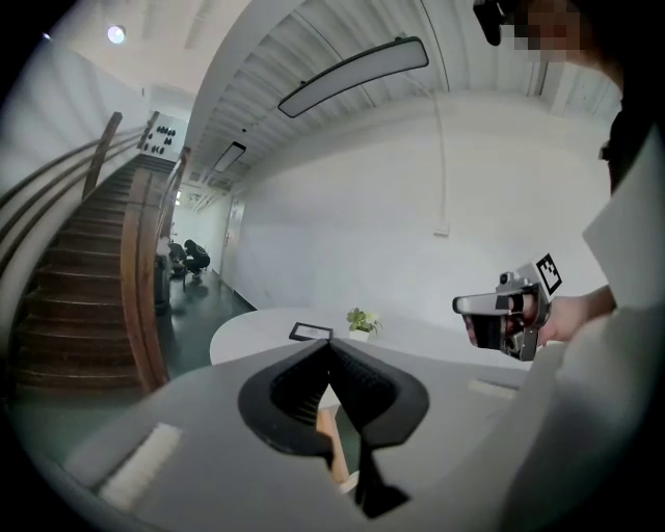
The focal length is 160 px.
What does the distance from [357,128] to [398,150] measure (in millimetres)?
576

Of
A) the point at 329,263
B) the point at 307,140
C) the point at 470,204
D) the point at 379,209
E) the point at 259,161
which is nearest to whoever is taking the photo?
the point at 470,204

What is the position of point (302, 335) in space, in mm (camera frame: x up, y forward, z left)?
(-255, 527, 92)

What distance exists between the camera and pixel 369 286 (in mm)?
1141

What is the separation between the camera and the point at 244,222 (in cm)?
261.5

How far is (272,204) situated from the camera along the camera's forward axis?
6.717 ft

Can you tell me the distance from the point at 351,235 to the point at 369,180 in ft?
1.601

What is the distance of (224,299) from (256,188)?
2009 mm

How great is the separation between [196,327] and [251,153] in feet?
9.393

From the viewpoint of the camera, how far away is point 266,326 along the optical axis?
55.4 cm

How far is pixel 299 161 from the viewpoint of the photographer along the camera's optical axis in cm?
176.7

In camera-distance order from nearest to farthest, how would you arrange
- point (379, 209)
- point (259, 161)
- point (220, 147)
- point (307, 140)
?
point (379, 209)
point (307, 140)
point (220, 147)
point (259, 161)

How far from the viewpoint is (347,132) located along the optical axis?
134.6cm

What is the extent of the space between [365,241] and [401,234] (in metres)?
0.281

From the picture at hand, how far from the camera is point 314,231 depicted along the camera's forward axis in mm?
1518

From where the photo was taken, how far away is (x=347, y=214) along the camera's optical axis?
4.249ft

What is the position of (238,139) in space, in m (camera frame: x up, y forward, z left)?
(1.954, 1.876, 1.416)

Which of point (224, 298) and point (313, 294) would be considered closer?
point (313, 294)

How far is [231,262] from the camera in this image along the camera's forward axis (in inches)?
114.58

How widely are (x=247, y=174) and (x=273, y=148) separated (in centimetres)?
104.8

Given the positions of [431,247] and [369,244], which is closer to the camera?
[431,247]

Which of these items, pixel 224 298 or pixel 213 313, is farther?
pixel 224 298

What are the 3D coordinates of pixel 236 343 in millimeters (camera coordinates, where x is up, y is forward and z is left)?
(-244, 409, 282)
